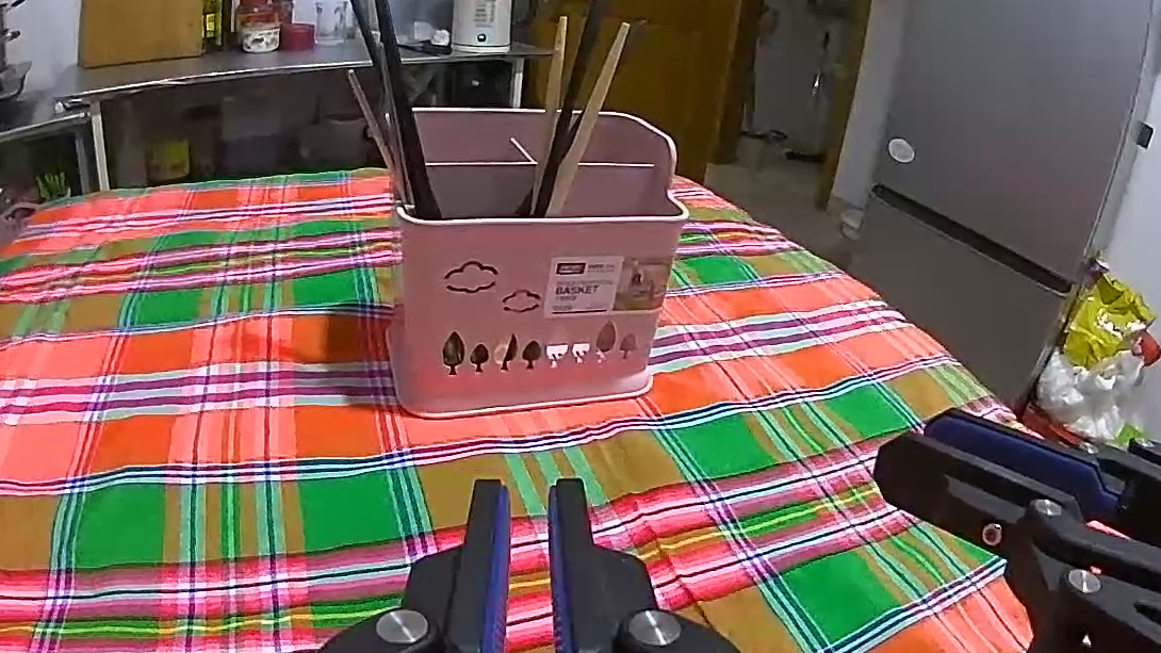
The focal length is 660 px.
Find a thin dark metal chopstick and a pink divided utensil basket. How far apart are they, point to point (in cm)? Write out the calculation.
Thin dark metal chopstick: at (415, 148), depth ~ 29.4 cm
Pink divided utensil basket: at (510, 311), depth ~ 32.7 cm
Difference in the image plane ~ 8.7 cm
Depth difference = 32.7 - 29.4 = 3.3 cm
Straight-line distance = sqrt(difference in the image plane**2 + depth difference**2) = sqrt(8.7**2 + 3.3**2) = 9.3 cm
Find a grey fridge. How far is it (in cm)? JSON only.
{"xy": [1025, 71], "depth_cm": 87.6}
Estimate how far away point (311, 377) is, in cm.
35.1
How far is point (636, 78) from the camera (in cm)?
191.5
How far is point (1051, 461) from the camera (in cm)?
12.2
